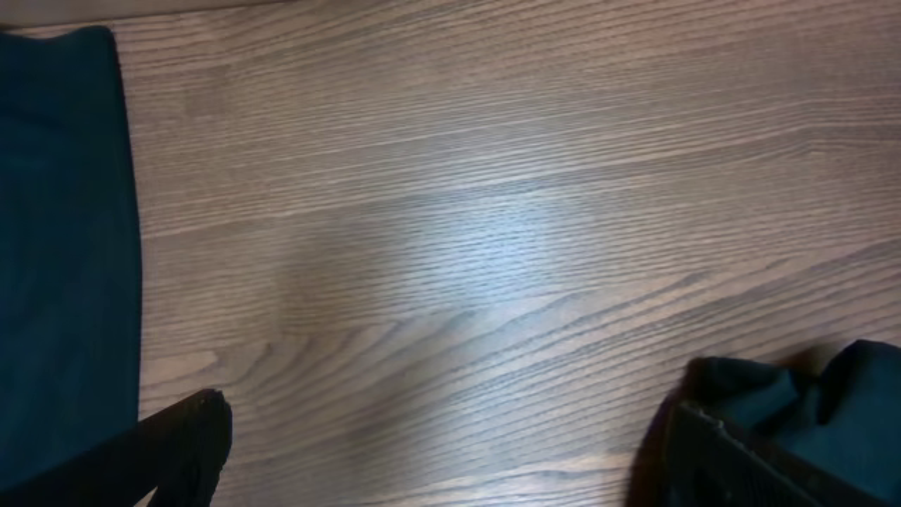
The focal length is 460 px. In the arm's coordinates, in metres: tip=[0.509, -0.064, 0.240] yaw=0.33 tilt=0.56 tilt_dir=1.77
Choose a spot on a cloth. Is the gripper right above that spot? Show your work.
Cloth: at (71, 238)
Going straight down, the gripper lands at: (422, 333)
Gap right in the image ≈ -0.246 m
Gap up in the image ≈ 0.063 m
Image right, in the arm's axes = (cos(yaw), sin(yaw)) = (cos(0.33), sin(0.33)) = (0.946, 0.324)
Image up, in the arm's axes = (-sin(yaw), cos(yaw)) = (-0.324, 0.946)
Move = gap right * image right + gap up * image up = -0.246 * (0.946, 0.324) + 0.063 * (-0.324, 0.946) = (-0.253, -0.020) m
Goal = tip + move = (0.509, -0.064) + (-0.253, -0.020) = (0.256, -0.084) m
Distance to move = sqrt((-0.253)^2 + (-0.020)^2) = 0.254 m
Lined up (within 0.02 m)? 0.254 >= 0.02, so no
